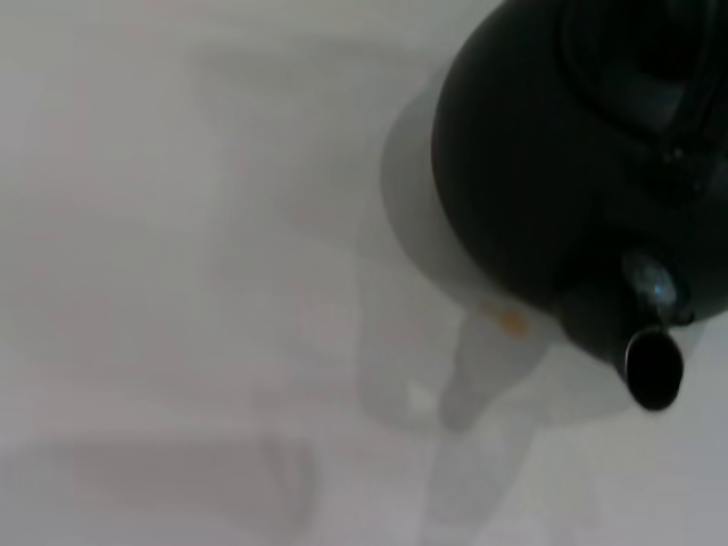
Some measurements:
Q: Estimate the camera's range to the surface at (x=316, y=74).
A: 12.1 inches
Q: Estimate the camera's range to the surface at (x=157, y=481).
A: 8.9 inches
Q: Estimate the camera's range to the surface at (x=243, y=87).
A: 12.0 inches
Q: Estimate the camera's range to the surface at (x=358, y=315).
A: 10.1 inches
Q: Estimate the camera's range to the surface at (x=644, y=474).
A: 9.2 inches
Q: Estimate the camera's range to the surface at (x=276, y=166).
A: 11.2 inches
